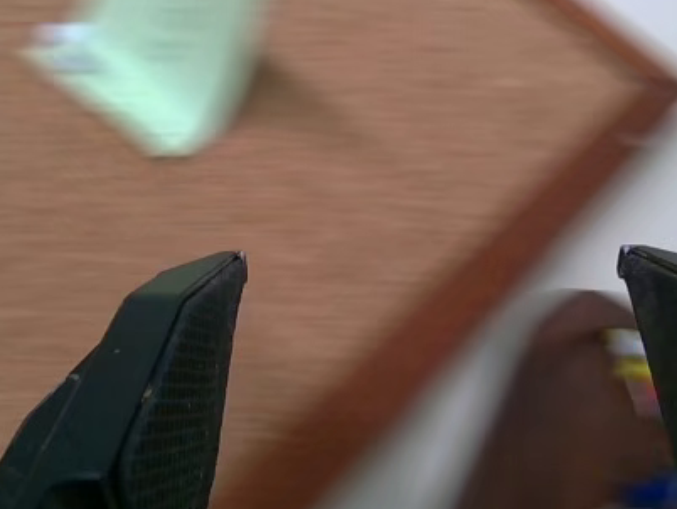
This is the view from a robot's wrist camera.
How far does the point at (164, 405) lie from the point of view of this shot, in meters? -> 0.071 m
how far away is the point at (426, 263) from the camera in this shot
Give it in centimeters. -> 17.1 cm
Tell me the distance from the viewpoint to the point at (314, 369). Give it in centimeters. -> 15.2 cm
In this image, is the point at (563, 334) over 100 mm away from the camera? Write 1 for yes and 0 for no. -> 1
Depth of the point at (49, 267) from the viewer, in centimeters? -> 15.3 cm
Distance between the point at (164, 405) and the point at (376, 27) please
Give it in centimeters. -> 16.7 cm
